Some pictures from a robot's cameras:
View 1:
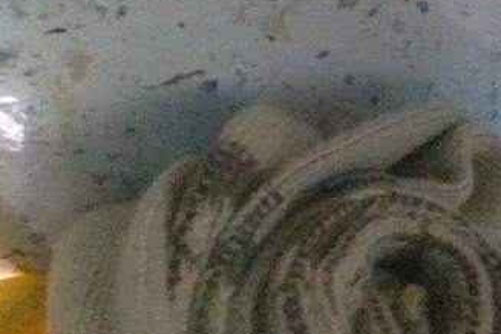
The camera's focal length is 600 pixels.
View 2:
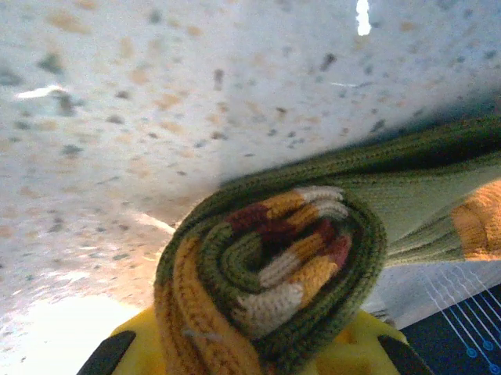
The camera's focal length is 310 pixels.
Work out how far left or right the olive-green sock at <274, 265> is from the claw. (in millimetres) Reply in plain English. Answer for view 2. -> Around 5 mm to the right.
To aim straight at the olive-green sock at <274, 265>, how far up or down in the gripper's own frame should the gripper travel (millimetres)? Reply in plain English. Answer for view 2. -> Around 26 mm up, I think.
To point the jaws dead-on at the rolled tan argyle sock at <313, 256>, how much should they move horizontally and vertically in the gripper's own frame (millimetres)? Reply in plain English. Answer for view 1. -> Translate 3 mm to the right and 20 mm up.
